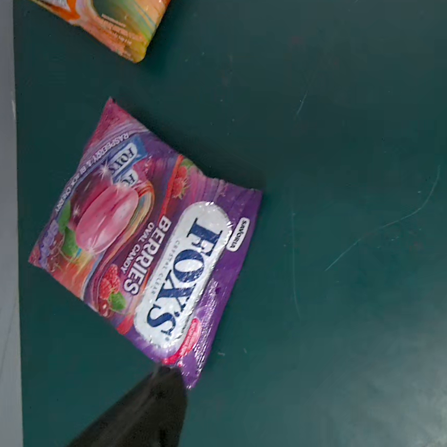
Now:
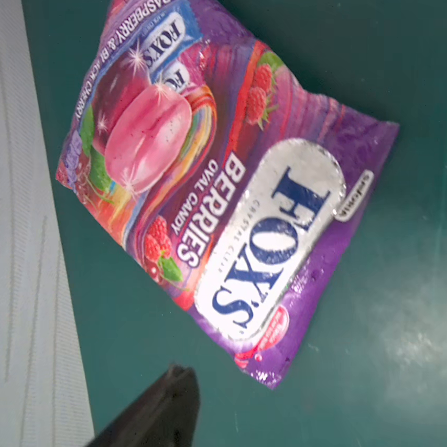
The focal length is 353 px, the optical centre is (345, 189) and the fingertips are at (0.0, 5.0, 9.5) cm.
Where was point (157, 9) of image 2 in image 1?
[120, 142]
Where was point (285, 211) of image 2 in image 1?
[195, 245]
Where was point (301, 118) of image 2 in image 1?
[203, 190]
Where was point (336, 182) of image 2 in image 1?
[225, 224]
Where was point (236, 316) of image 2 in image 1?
[163, 326]
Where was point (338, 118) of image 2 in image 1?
[224, 188]
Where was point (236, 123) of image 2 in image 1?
[166, 199]
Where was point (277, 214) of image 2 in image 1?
[190, 247]
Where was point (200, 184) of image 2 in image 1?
[142, 238]
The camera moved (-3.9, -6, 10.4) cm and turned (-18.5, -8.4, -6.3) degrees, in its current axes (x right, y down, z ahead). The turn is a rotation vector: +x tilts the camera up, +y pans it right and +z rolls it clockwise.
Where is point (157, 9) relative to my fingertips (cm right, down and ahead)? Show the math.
Same point in image 1: (120, 142)
Lens distortion: small
Corrected for the turn = (120, 142) rotated by (18.5, 8.4, 6.3) degrees = (180, 2)
Parallax in x = 180 - 157 = 23 px
Pixels from centre = 180 - 345 = -165 px
Depth = (focal length · move right - pixels from centre · move ahead) / parallax = (353 · (-3.9) - (-165) · 10.4) / 23 = (-1376.7 - (-1716)) / 23 = 339.3 / 23 = 14.8 cm
Right of the camera ≈ -7.9 cm
Down from the camera ≈ -7.1 cm
From the fingertips = (right, down, depth) - fingertips = (-7.9, -7.1, 14.8) - (0.0, 5.0, 9.5) = (-7.9, -12.1, 5.3) cm
Between the fingers? no
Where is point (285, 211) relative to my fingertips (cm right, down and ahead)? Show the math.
Same point in image 1: (195, 245)
Lens distortion: small
Corrected for the turn = (195, 245) rotated by (18.5, 8.4, 6.3) degrees = (253, 117)
Parallax in y = 117 - 211 = -94 px
Pixels from centre = 117 - 189 = -72 px
Depth = (focal length · move down - pixels from centre · move ahead) / parallax = (353 · (-6) - (-72) · 10.4) / (-94) = (-2118 - (-748.8)) / (-94) = -1369.2 / (-94) = 14.6 cm
Right of the camera = (x - centre x) · depth / focal length = (285 - 345) · 14.6 / 353 = -2.5 cm
Down from the camera = (y - centre y) · depth / focal length = (211 - 189) · 14.6 / 353 = 0.9 cm
From the fingertips = (right, down, depth) - fingertips = (-2.5, 0.9, 14.6) - (0.0, 5.0, 9.5) = (-2.5, -4.1, 5.1) cm
Between the fingers? no
